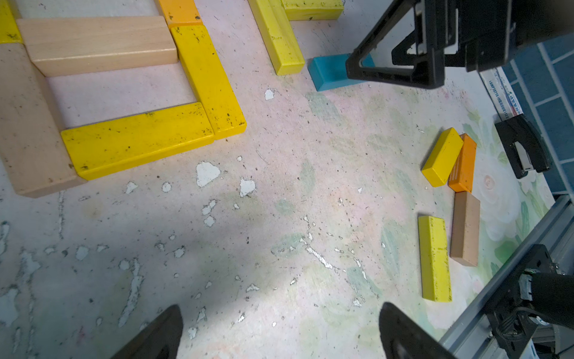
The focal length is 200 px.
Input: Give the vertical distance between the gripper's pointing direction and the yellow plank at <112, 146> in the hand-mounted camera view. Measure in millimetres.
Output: up: 53
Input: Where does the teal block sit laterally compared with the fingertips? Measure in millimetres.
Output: right: 50
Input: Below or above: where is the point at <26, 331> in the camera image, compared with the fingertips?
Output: below
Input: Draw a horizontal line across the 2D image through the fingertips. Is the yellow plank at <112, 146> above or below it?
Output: above
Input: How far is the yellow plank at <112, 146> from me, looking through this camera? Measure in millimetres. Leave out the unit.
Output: 134
